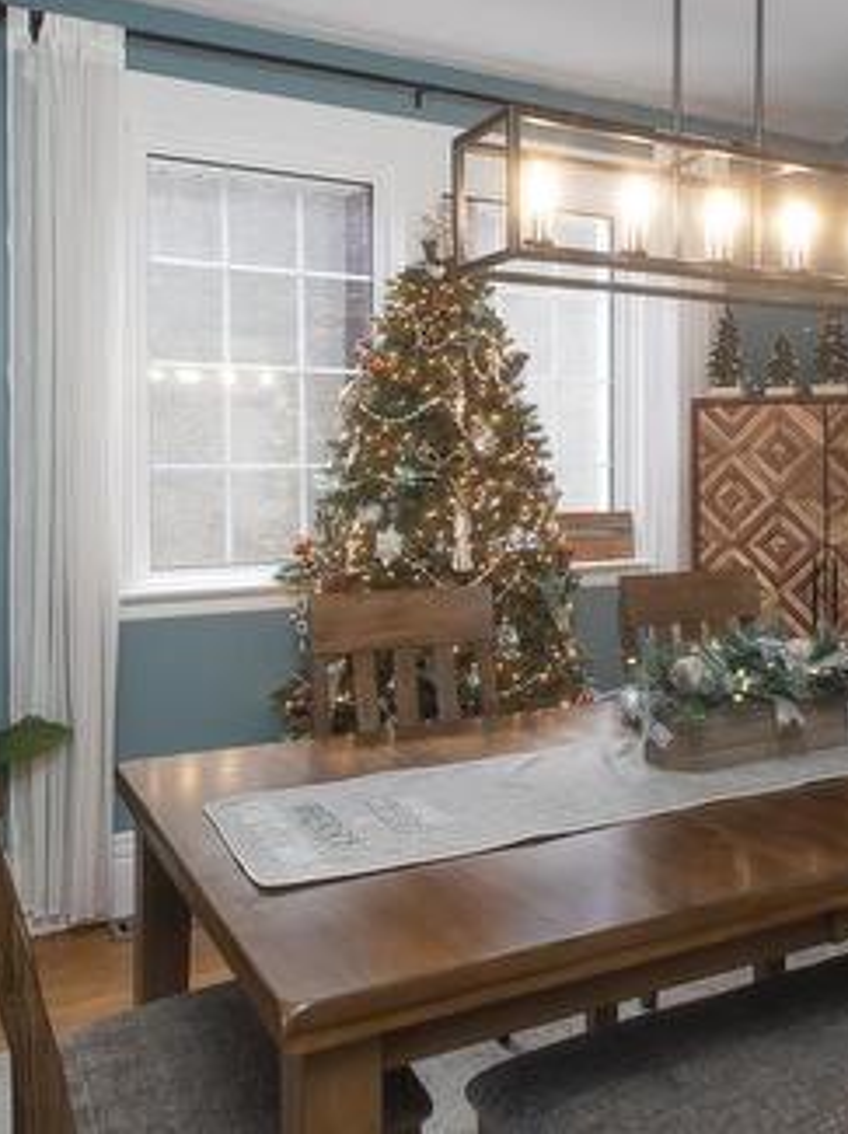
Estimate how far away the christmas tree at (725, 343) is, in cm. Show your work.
Edges: (725, 308), (725, 390)
Physical span: about 31.6 cm
Span in the image = 390 - 308 = 82 px
Focal length: about 1110 px
Depth = focal length * physical span / span in the image = 1110 * 31.6 / 82 = 427.8 cm
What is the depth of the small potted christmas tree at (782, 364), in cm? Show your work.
Edges: (782, 334), (782, 394)
Physical span: about 22.7 cm
Span in the image = 394 - 334 = 60 px
Depth = focal length * physical span / span in the image = 1110 * 22.7 / 60 = 419.9 cm
